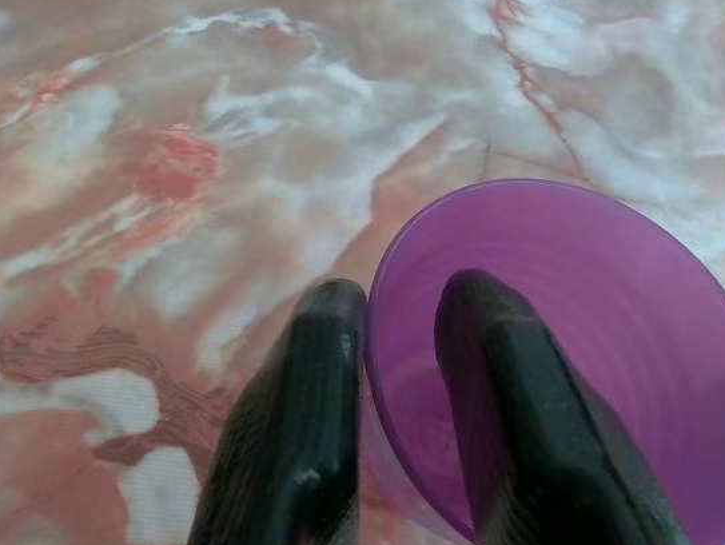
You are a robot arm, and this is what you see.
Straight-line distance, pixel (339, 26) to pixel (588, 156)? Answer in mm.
approximately 146 mm

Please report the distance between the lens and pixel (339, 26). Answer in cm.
approximately 28.6 cm

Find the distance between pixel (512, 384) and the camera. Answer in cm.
approximately 6.6 cm

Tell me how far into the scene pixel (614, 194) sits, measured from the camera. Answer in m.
approximately 0.229 m

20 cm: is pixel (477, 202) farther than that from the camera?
nope

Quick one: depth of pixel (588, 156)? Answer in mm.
approximately 240 mm

